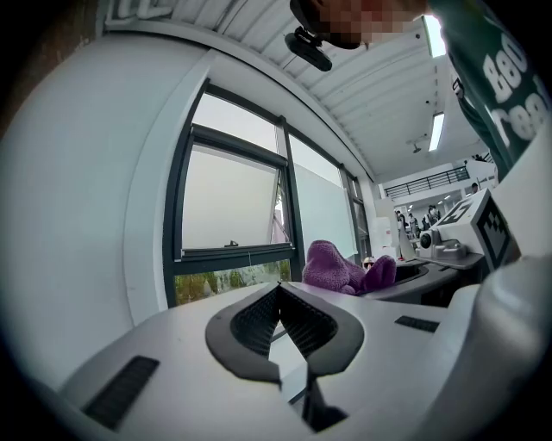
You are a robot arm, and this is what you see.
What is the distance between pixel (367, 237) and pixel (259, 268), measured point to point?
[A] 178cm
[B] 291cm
[B]
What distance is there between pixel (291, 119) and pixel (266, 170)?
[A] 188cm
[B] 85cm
[B]
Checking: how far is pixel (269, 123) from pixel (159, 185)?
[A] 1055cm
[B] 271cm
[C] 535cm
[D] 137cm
[D]
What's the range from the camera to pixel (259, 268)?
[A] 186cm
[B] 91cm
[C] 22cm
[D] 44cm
[B]
